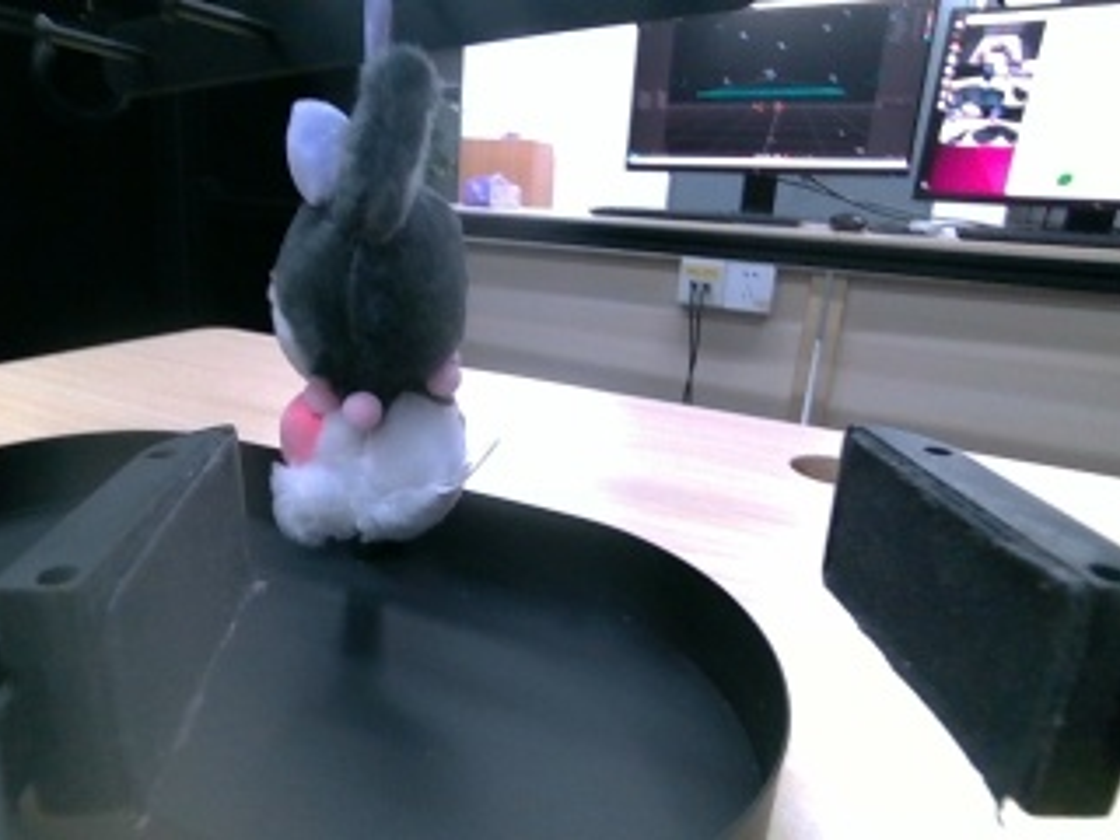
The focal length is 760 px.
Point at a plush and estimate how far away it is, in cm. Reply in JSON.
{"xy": [365, 292], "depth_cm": 19.1}
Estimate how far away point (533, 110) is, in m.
2.71
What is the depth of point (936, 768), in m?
0.19
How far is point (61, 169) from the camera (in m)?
1.09
